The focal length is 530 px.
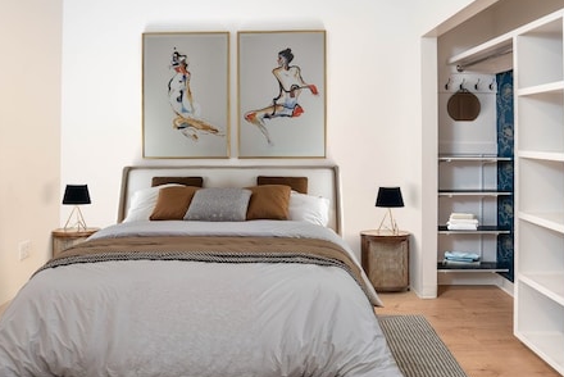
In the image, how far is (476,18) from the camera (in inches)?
180

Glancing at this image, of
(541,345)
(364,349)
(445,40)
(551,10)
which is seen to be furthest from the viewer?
(445,40)

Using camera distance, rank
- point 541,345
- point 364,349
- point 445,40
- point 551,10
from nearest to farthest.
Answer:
point 364,349 → point 541,345 → point 551,10 → point 445,40

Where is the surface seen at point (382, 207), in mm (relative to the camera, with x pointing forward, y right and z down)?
(4389, 832, 151)

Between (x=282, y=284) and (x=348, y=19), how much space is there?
2.86 m

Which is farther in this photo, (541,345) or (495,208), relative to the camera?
(495,208)

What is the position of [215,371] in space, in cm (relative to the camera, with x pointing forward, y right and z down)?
(257, -32, 88)

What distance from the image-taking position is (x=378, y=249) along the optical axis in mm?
4393

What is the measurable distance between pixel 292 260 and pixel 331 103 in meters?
2.17

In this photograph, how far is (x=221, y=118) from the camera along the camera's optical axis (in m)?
4.68

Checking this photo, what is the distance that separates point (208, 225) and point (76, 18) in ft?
7.83

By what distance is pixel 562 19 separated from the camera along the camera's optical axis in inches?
105

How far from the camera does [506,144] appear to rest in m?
4.47

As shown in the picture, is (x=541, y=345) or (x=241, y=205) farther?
(x=241, y=205)

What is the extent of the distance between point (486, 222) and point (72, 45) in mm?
3993

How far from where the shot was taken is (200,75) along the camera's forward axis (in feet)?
15.2

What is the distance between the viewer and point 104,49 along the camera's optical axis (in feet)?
15.2

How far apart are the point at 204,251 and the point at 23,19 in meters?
2.48

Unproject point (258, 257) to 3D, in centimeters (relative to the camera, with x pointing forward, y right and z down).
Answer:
(290, -13, 37)

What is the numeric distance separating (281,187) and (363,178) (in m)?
0.88

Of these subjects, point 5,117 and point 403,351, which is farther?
point 5,117

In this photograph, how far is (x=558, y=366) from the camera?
9.10 ft

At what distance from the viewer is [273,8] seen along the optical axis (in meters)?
4.63
